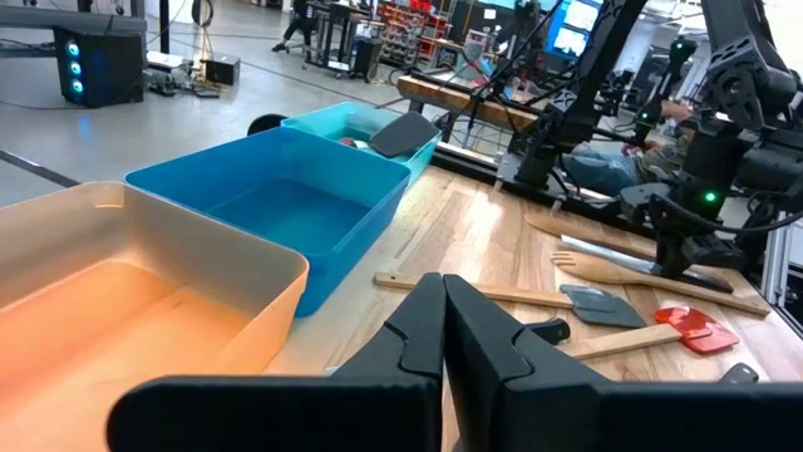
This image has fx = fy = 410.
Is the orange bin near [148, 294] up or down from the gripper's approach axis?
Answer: down
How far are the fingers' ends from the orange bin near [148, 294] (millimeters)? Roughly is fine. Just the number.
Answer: 286
